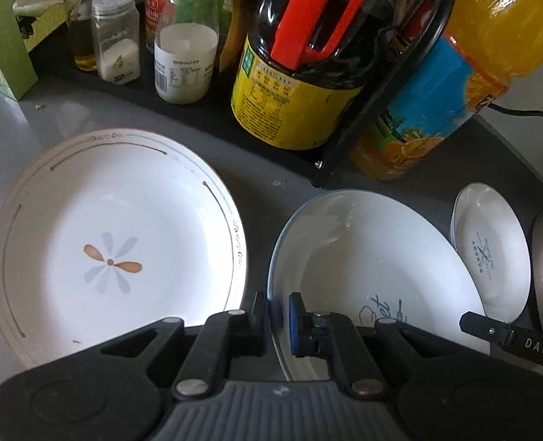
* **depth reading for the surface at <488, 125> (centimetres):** 35.3
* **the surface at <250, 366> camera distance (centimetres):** 21.2
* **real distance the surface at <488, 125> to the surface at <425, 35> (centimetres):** 34.1
